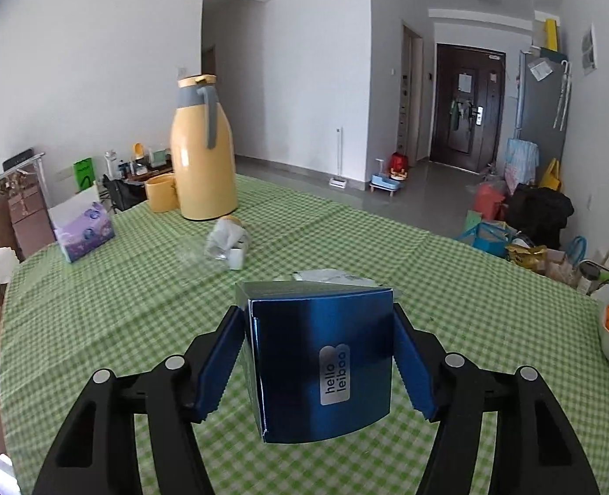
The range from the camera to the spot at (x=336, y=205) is 2.0 feet.
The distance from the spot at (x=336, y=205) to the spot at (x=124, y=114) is 7.9 feet.
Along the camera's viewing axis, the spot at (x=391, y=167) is 9.5 feet out.
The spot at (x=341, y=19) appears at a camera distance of 6.7 feet.
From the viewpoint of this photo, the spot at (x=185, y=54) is 6.7 feet away.
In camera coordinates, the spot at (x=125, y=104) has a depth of 6.0 feet.
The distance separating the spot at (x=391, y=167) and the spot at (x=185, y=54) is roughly 8.6 feet.
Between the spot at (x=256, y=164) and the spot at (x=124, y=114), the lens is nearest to the spot at (x=124, y=114).
